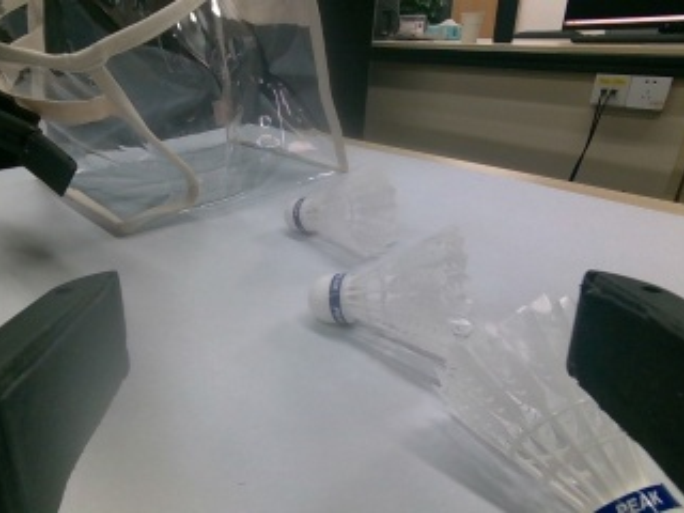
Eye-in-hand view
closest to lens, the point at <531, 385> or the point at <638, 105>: The point at <531, 385>
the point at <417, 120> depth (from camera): 1.77m
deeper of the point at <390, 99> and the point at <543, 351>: The point at <390, 99>
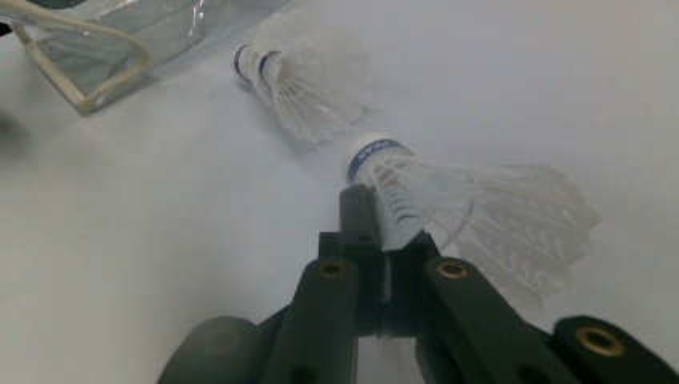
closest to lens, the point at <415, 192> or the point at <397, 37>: The point at <415, 192>
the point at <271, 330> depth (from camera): 0.06m
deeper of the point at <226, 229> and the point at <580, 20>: The point at <580, 20>
